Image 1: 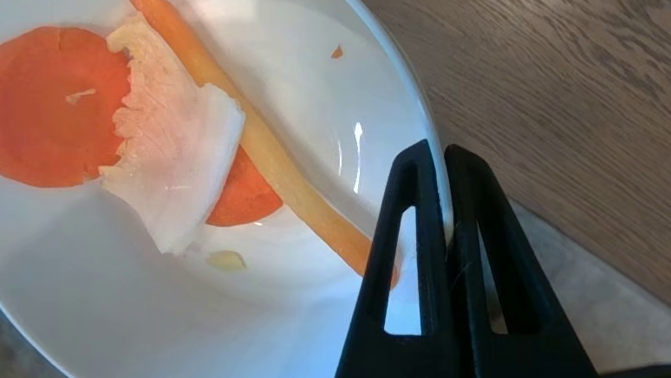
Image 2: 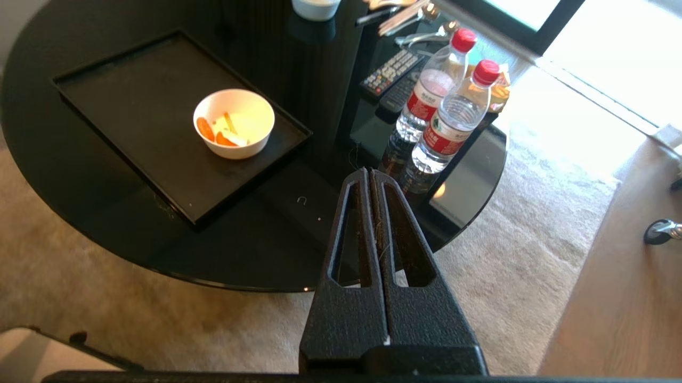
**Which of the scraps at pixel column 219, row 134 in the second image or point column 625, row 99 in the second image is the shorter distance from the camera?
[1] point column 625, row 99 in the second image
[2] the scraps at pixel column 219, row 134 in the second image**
[2]

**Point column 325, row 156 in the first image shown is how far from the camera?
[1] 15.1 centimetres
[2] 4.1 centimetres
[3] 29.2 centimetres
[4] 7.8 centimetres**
[1]

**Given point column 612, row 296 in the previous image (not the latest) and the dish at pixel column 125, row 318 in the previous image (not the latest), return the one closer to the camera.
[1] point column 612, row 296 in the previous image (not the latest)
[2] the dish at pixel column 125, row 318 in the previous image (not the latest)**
[2]

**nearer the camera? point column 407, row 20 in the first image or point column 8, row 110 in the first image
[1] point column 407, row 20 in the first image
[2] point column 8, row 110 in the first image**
[2]

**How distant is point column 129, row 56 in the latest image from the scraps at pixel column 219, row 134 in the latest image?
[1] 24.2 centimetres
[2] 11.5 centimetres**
[1]

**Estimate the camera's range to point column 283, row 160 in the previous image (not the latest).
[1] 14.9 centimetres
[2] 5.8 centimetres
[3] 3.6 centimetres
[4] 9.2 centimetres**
[1]

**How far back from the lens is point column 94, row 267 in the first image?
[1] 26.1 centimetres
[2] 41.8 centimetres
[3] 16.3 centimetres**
[3]

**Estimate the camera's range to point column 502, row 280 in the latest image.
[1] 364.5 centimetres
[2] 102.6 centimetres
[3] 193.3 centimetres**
[2]

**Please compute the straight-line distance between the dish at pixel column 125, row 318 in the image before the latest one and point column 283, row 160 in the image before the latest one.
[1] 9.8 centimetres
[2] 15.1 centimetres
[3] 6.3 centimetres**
[3]

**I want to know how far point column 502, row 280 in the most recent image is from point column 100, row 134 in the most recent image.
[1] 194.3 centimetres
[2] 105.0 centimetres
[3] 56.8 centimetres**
[2]

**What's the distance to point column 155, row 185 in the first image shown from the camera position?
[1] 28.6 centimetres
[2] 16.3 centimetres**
[2]

